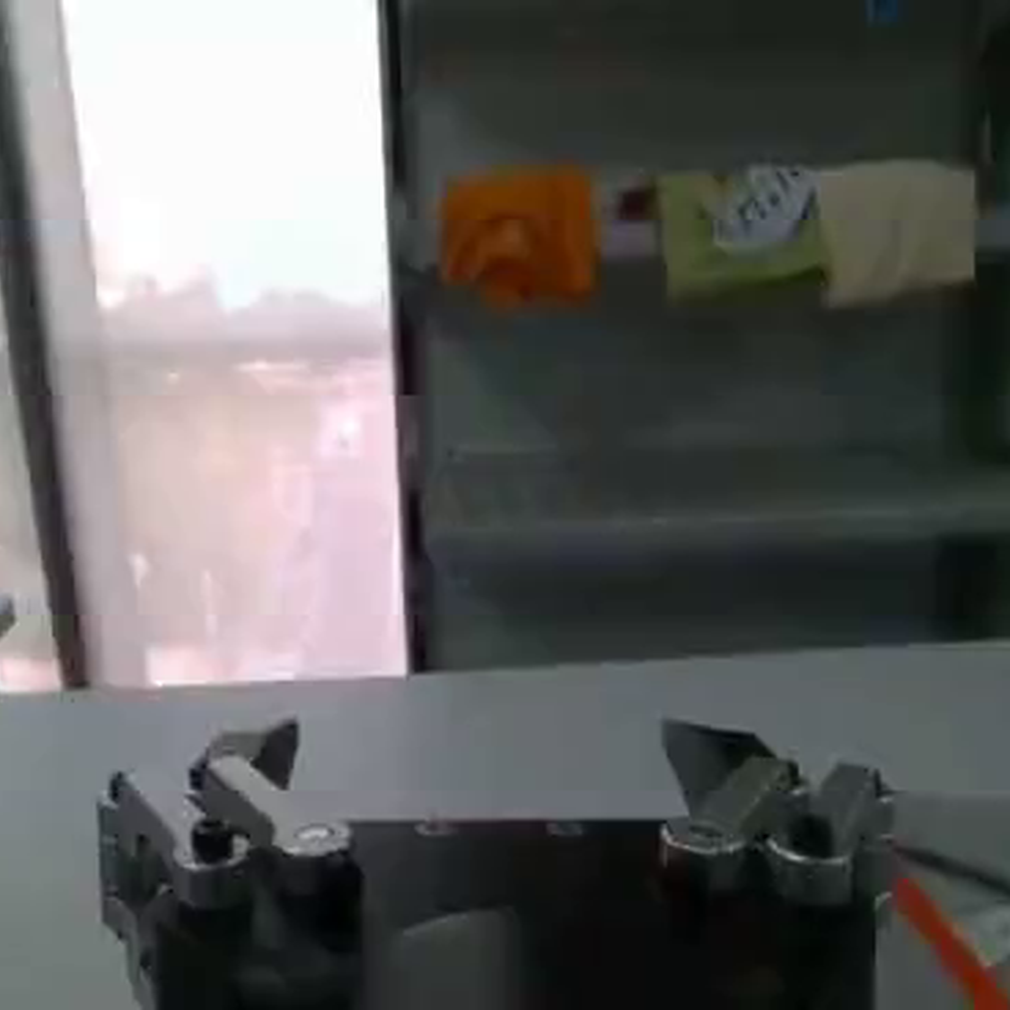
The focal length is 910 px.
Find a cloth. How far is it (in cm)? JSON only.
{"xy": [520, 212], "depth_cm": 104.0}
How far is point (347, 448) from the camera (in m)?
1.692
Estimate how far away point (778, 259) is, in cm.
106.0
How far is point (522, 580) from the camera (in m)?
1.530
